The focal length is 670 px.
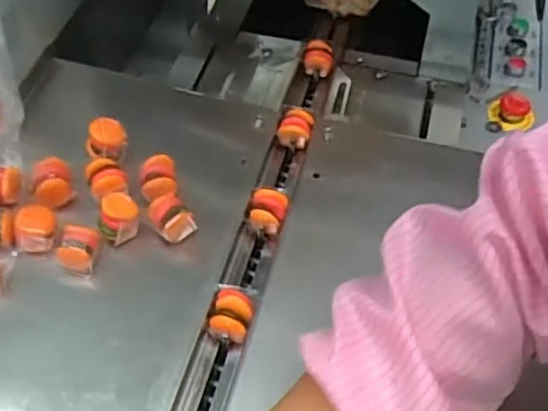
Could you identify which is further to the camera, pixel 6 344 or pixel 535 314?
pixel 6 344

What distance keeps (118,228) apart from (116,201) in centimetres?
2.2

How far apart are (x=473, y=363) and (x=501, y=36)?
2.404ft

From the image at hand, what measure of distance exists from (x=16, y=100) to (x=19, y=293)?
0.553ft

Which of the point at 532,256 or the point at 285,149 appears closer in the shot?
the point at 532,256

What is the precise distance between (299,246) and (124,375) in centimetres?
50.6

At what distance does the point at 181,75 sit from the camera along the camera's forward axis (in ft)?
2.27

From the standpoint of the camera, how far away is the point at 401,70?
704 millimetres

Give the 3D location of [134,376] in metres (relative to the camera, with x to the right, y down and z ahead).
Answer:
(-0.097, 0.119, 0.459)

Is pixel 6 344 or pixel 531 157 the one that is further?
pixel 6 344

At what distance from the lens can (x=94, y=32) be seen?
0.84 metres

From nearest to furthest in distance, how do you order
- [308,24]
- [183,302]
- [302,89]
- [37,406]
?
[37,406] < [183,302] < [302,89] < [308,24]

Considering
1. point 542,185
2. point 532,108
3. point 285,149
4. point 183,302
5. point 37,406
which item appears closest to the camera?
point 542,185

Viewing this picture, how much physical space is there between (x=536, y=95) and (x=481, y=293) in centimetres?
65.1

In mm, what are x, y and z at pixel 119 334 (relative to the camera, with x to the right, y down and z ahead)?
(-111, 93, 479)

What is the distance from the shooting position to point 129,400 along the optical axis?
1.478 feet

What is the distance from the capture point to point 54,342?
469mm

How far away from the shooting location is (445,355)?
1.094 feet

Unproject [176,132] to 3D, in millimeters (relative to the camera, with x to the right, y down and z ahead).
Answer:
(-124, -92, 842)

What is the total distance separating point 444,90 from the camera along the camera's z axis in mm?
685

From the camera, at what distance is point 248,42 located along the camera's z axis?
0.71 metres

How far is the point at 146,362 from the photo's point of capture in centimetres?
46.6

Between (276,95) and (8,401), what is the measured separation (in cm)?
38.3
